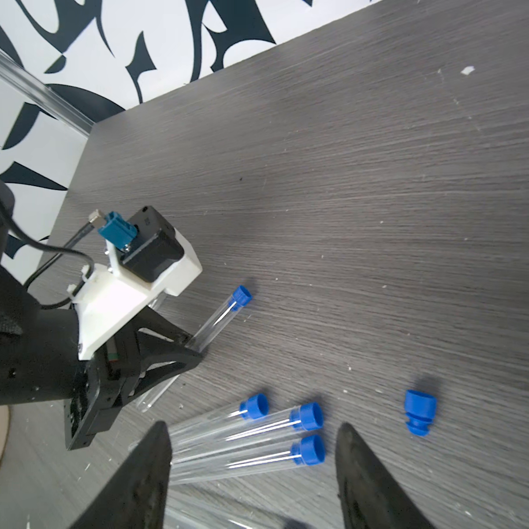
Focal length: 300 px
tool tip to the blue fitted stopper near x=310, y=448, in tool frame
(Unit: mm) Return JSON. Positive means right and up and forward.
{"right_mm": 30, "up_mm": -96, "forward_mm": 60}

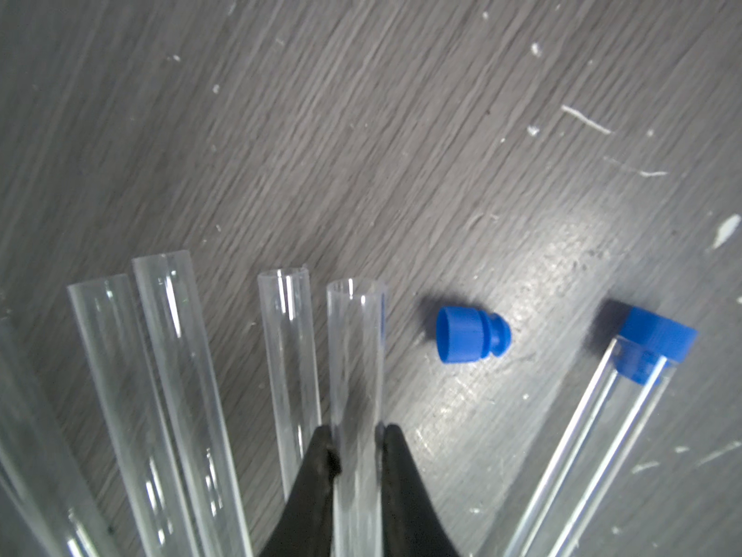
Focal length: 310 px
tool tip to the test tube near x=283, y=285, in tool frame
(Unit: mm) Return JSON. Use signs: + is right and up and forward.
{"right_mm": -21, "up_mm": 38, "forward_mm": 28}

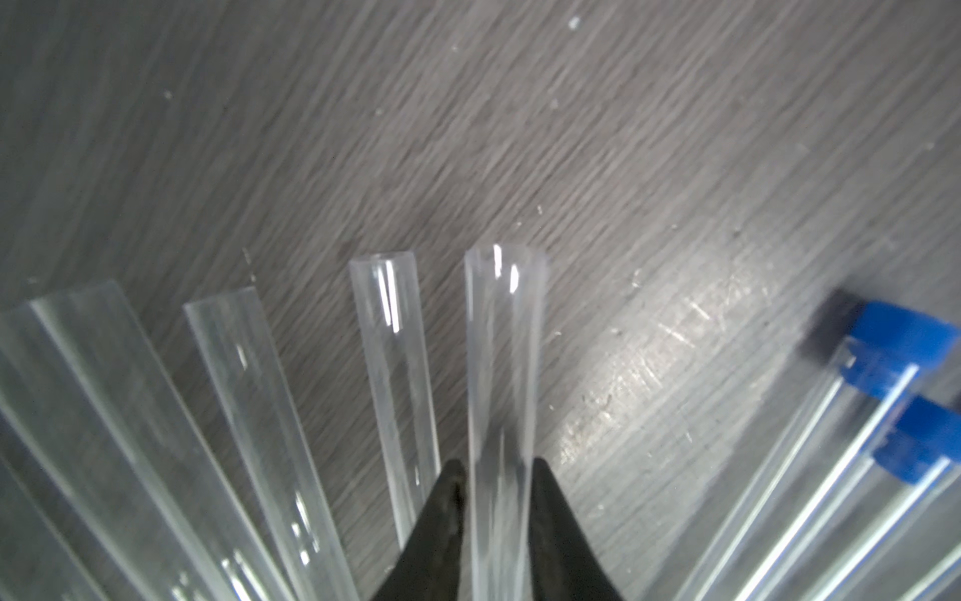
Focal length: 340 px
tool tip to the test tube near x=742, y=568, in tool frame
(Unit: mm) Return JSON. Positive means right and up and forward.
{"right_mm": 83, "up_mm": -34, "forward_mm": -4}

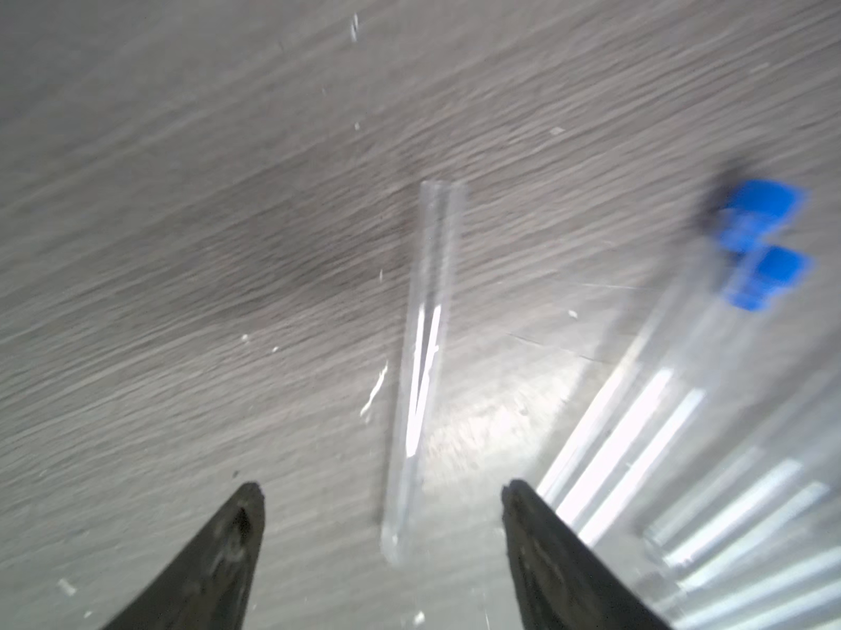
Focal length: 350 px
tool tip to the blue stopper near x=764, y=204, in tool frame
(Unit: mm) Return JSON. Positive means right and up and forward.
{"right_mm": 130, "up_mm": 64, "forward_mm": 56}

